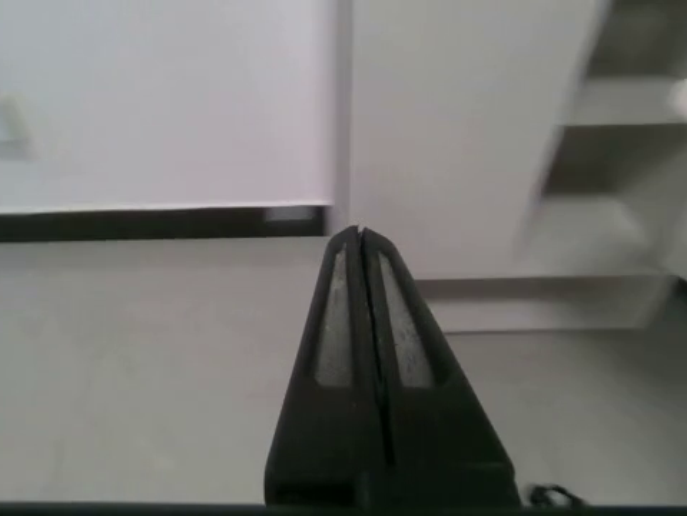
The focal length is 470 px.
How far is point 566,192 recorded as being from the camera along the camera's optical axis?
0.882m

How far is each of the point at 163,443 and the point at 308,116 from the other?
598mm

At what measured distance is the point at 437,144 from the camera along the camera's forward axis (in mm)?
576

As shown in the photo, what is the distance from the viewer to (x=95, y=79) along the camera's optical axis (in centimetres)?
77.0

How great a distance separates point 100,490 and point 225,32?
706mm

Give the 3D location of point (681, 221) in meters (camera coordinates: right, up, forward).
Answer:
(0.497, 0.054, 0.699)

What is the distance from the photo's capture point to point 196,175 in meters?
0.904

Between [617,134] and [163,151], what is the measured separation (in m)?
0.835

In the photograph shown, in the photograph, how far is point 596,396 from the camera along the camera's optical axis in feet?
2.513

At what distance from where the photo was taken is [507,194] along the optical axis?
635mm

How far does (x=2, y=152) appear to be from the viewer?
83.5 cm

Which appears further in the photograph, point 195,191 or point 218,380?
point 195,191

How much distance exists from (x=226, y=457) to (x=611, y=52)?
89.3cm

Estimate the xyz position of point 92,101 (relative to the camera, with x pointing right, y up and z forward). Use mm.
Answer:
(-446, 277, 793)

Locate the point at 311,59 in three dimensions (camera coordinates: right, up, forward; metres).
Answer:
(-0.057, 0.334, 0.779)

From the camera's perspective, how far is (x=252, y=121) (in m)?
0.840

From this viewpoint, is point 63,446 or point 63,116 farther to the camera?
point 63,116

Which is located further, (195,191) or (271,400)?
(195,191)

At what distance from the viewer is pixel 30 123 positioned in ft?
2.646

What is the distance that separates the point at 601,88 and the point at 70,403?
0.949 meters

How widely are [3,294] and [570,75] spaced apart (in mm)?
1014
